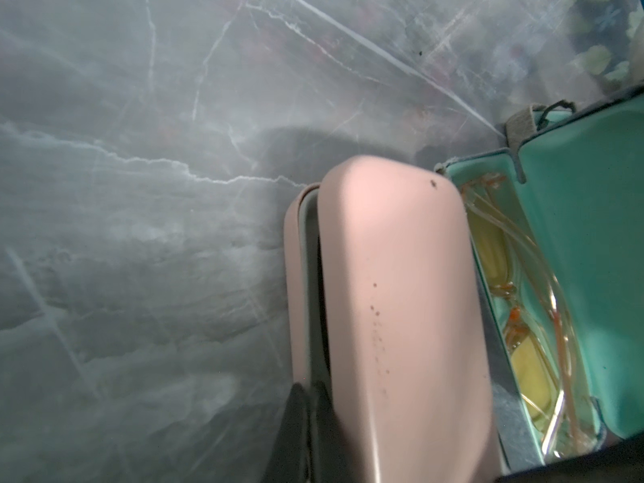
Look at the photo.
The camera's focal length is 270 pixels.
Query: As seen in the photo, which lies farther from the camera: the spot at <185, 157> or the open teal case @ <608, 272>?
Result: the open teal case @ <608, 272>
Query: As seen in the photo, which lies farther from the camera: the spot at <137, 21> or the spot at <309, 444>?
Result: the spot at <137, 21>
Query: As seen in the photo, which lies farther from the camera: the spot at <568, 289> or the spot at <57, 66>?
Result: the spot at <568, 289>
Query: As seen in the photo, which lies farther from the camera: the spot at <412, 283> or the spot at <226, 200>?
Result: the spot at <226, 200>
Query: The open teal case @ <608, 272> is how far from the spot at <568, 289>? Round it.
Result: about 2 centimeters
